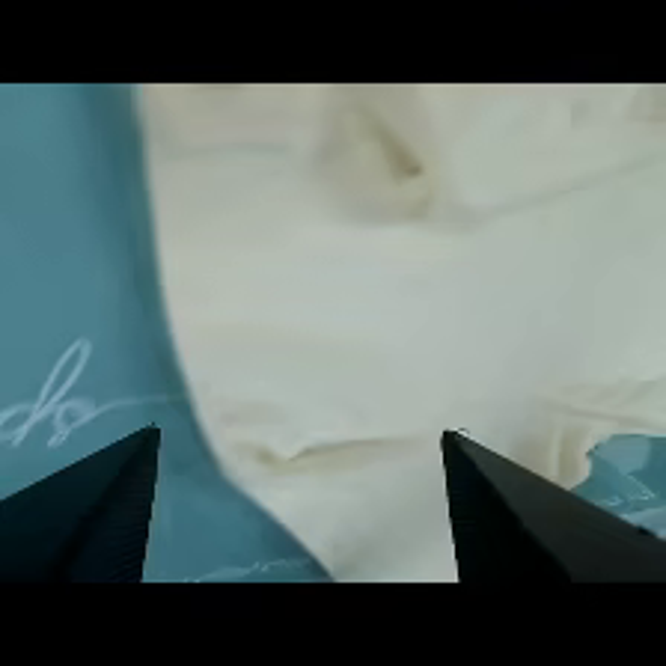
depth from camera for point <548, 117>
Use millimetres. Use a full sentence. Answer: Judging by eye, point <548, 117> is 245 mm from the camera.
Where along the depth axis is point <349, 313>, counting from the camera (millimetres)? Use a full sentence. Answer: Point <349, 313> has a depth from the camera of 255 mm.
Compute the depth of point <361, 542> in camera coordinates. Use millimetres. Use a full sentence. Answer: Point <361, 542> lies at roughly 361 mm from the camera.
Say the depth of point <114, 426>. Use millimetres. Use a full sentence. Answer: Looking through the camera, point <114, 426> is about 240 mm away.
